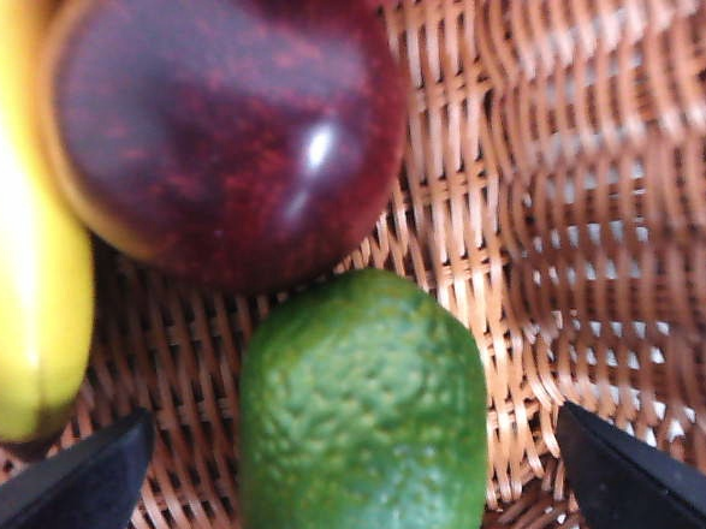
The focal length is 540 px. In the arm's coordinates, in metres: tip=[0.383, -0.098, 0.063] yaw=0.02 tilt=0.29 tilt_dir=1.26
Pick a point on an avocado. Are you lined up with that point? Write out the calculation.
Avocado: pixel (367, 433)
Spot straight below the gripper: (362, 420)
Gap right in the image ≈ -0.002 m
Gap up in the image ≈ 0.006 m (measured parallel to the ground, though from here the point appears below the landing spot)
Image right, in the arm's axes = (cos(yaw), sin(yaw)) = (cos(0.02), sin(0.02)) = (1.000, 0.020)
Image up, in the arm's axes = (-sin(yaw), cos(yaw)) = (-0.020, 1.000)
Move = gap right * image right + gap up * image up = -0.002 * (1.000, 0.020) + 0.006 * (-0.020, 1.000) = (-0.002, 0.006) m
New position = tip + move = (0.383, -0.098) + (-0.002, 0.006) = (0.381, -0.092) m
Distance to move = sqrt((-0.002)^2 + 0.006^2) = 0.006 m
Lined up (within 0.02 m)? 0.006 < 0.02, so yes
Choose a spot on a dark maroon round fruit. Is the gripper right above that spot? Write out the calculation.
Dark maroon round fruit: pixel (223, 132)
Spot straight below the gripper: (362, 420)
Gap right in the image ≈ -0.025 m
Gap up in the image ≈ 0.058 m
Image right, in the arm's axes = (cos(yaw), sin(yaw)) = (cos(0.02), sin(0.02)) = (1.000, 0.020)
Image up, in the arm's axes = (-sin(yaw), cos(yaw)) = (-0.020, 1.000)
Move = gap right * image right + gap up * image up = -0.025 * (1.000, 0.020) + 0.058 * (-0.020, 1.000) = (-0.026, 0.058) m
New position = tip + move = (0.383, -0.098) + (-0.026, 0.058) = (0.357, -0.040) m
Distance to move = sqrt((-0.026)^2 + 0.058^2) = 0.064 m
Lined up (within 0.02 m)? 0.064 >= 0.02, so no
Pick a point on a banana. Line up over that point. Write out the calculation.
Banana: pixel (18, 241)
Spot straight below the gripper: (362, 420)
Gap right in the image ≈ -0.068 m
Gap up in the image ≈ 0.040 m
Image right, in the arm's axes = (cos(yaw), sin(yaw)) = (cos(0.02), sin(0.02)) = (1.000, 0.020)
Image up, in the arm's axes = (-sin(yaw), cos(yaw)) = (-0.020, 1.000)
Move = gap right * image right + gap up * image up = -0.068 * (1.000, 0.020) + 0.040 * (-0.020, 1.000) = (-0.069, 0.039) m
New position = tip + move = (0.383, -0.098) + (-0.069, 0.039) = (0.314, -0.059) m
Distance to move = sqrt((-0.069)^2 + 0.039^2) = 0.079 m
Lined up before the move (within 0.02 m)? 0.079 >= 0.02, so no
